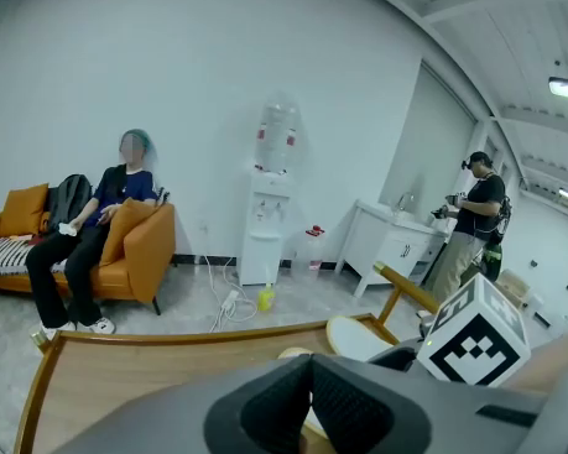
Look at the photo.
Could you estimate how far pixel x=173, y=332 is from the camera, in metres? Number only.
=> 0.89
Tell me the distance from the viewpoint to pixel x=249, y=193. (Unit: metres) Number only.
=> 1.24
how about pixel x=198, y=286, is it farther than 3 meters from the camera
=> No
How far back from the lens is pixel x=394, y=194, in metres? Number only.
=> 1.84
How far is pixel x=173, y=332 to pixel x=394, y=194, in metres? Number only.
=> 2.28
Let me know the depth of pixel x=170, y=354. (Unit: metres) Number only.
=> 0.22
How much distance separates the camera from pixel x=470, y=349, in metres? Number only.
=> 0.07
